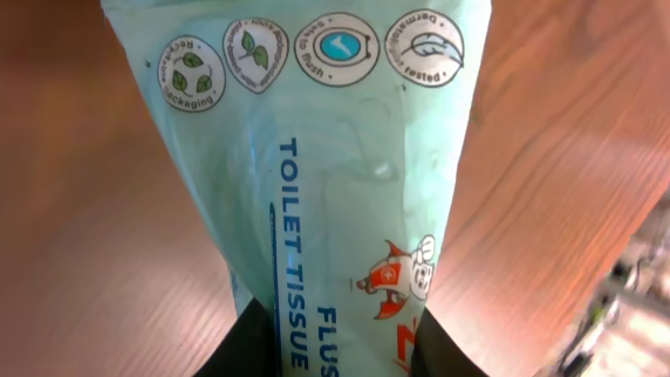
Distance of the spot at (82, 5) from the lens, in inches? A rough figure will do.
6 inches
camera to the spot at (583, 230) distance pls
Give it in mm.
366 millimetres
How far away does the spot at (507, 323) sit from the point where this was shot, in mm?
355 millimetres
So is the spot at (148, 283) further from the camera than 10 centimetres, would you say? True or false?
True
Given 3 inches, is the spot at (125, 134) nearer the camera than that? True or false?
False
